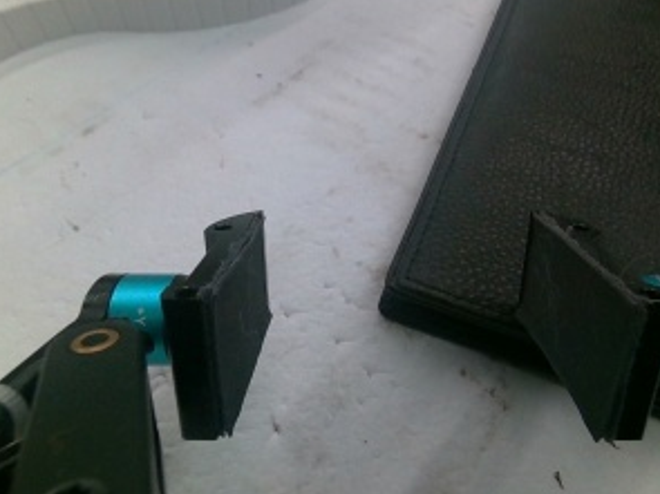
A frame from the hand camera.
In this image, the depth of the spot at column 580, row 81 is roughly 15.8 cm.
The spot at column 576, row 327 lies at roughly 7.9 cm from the camera.
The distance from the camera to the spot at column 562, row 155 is 13.5 cm.
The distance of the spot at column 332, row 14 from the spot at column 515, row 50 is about 8.3 cm.
